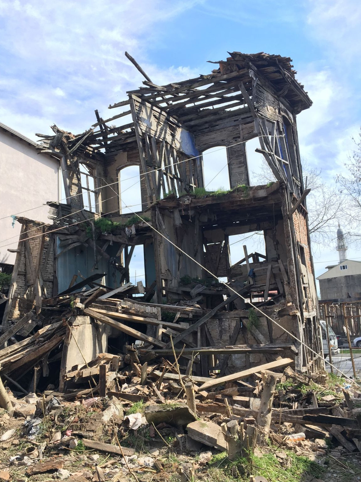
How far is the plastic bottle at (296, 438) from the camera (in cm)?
728.9
